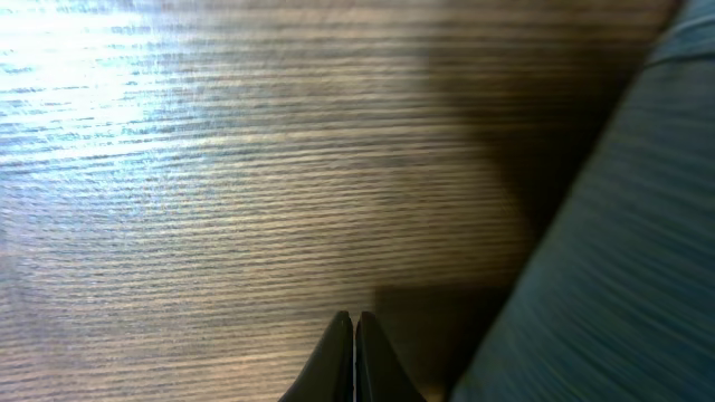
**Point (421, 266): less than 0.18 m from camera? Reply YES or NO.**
YES.

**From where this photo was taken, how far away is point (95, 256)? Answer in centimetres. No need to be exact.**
10

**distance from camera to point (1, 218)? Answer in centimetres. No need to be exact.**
9

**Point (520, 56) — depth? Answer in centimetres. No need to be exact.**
10

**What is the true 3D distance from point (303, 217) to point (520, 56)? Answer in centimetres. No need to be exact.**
8

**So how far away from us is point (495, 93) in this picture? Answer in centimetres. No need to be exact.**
10

